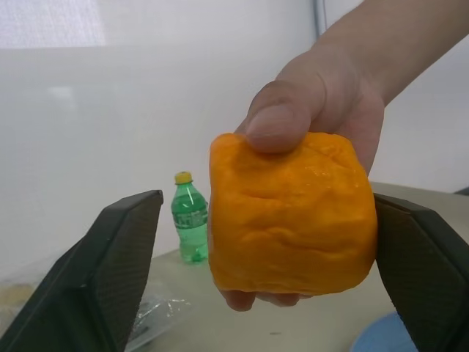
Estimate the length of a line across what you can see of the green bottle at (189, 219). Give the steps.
Actual size: about 16.5 cm
Endpoints: (189, 172), (189, 262)
Size in the image = 262 - 172 = 90 px
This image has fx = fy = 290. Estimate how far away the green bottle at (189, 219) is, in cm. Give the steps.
Depth = focal length * actual size / size in the image = 290 * 16.5 / 90 = 53.2 cm
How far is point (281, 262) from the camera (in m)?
0.09
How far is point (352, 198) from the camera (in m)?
0.09
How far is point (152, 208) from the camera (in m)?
0.10
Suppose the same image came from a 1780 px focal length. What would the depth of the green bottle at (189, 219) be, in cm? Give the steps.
Depth = focal length * actual size / size in the image = 1780 * 16.5 / 90 = 326.3 cm
